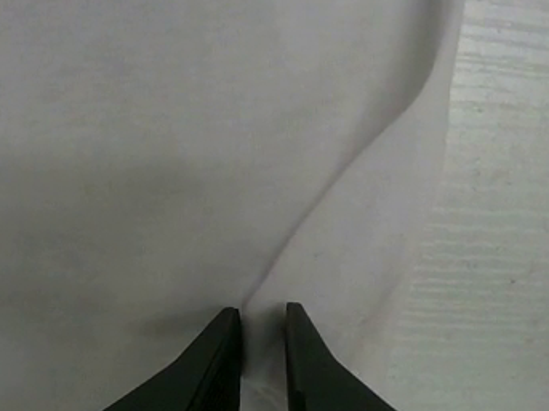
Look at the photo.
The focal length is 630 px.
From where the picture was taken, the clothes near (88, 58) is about 5.7in away.
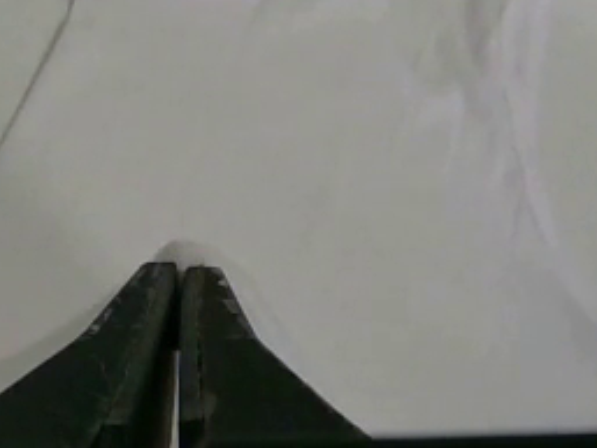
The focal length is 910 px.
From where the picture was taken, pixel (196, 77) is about 15.8in away.
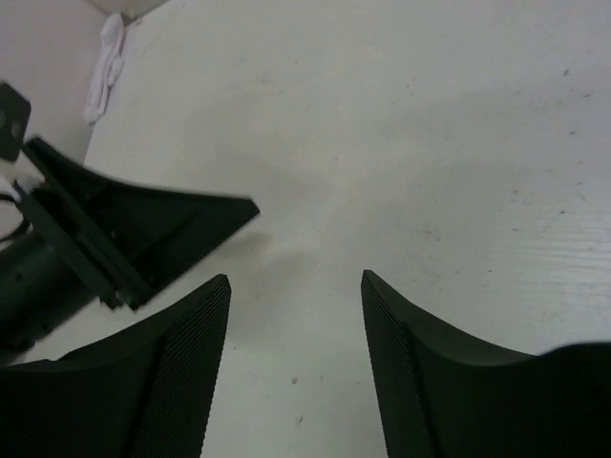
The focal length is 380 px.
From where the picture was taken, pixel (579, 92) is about 8.4in away.
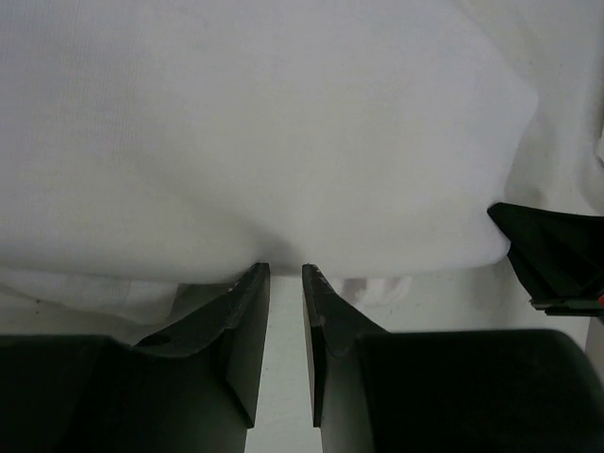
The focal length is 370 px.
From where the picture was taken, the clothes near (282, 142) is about 5.8in away.
